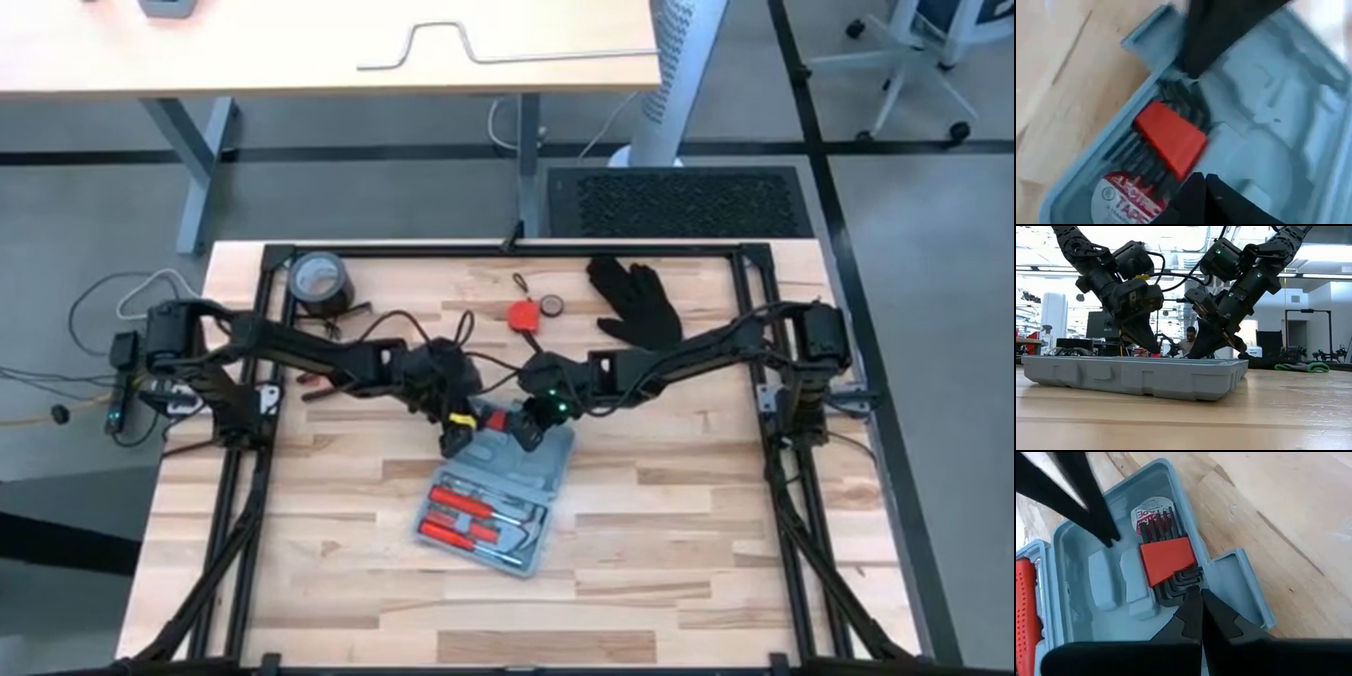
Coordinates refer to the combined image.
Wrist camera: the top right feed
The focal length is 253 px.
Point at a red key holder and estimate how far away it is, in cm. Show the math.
Location: (1170, 139)
Opposite edges: (1150, 103), (1195, 163)
Apparent size = √((1195 - 1150)² + (163 - 103)²) = 75 px
Actual size ≈ 3.7 cm
Distance from the camera = focal length × actual size / apparent size = 253 × 3.7 / 75 = 12.5 cm
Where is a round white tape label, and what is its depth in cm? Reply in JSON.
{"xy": [1125, 207], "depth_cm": 11.0}
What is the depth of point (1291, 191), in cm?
15.5
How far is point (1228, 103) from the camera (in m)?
0.15
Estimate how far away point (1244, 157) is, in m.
0.15
